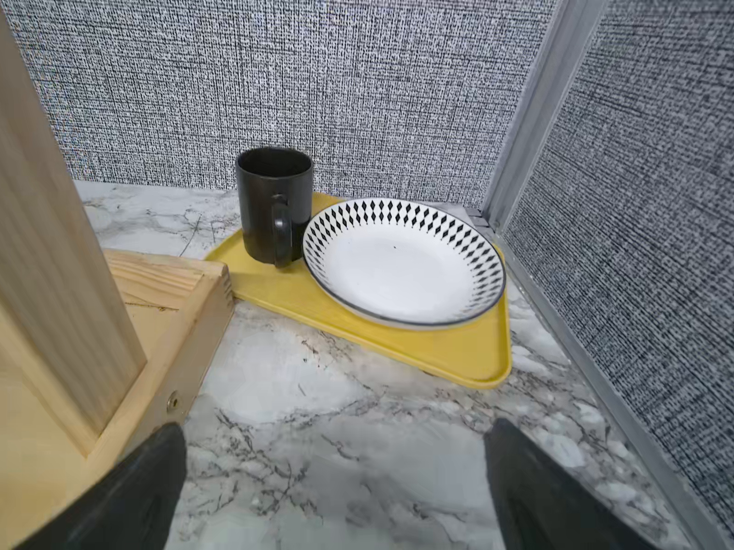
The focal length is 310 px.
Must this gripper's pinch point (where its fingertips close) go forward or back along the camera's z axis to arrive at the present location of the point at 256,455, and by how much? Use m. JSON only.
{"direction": "forward", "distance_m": 0.094}

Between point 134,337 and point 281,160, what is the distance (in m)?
0.23

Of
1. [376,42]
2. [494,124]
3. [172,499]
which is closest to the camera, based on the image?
[172,499]

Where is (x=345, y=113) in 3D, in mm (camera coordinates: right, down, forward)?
(-31, -203, 409)

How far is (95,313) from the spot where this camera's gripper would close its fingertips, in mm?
126

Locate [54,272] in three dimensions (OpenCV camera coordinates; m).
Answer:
(-0.123, -0.001, 0.108)

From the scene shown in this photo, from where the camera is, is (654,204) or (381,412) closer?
(381,412)

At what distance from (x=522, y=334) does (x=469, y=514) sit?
0.540ft

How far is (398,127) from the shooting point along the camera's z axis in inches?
16.58

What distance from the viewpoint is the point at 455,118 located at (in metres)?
0.42

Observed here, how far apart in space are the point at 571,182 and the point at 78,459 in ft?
1.79

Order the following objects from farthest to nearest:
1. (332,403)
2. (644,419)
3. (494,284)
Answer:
(644,419) → (494,284) → (332,403)

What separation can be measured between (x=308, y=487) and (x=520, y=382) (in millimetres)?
182

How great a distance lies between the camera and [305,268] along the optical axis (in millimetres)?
331

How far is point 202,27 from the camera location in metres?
0.35

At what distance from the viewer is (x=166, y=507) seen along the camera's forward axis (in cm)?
8.2

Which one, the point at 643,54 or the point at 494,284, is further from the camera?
the point at 643,54

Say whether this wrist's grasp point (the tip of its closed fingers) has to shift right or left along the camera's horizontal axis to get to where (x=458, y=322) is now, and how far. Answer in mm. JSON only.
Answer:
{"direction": "right", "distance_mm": 78}

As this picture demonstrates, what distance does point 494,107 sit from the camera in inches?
16.29

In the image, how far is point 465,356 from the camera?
27.2cm

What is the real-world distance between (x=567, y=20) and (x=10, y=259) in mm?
513

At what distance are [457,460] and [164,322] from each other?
0.767 feet

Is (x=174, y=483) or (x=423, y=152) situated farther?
(x=423, y=152)

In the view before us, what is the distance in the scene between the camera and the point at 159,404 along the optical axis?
16.7 cm

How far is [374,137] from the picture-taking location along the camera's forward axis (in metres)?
0.43

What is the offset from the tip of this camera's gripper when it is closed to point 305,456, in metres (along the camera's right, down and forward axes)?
(-0.030, 0.059, 0.100)

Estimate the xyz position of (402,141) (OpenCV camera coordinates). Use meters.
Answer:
(0.046, -0.173, 0.431)
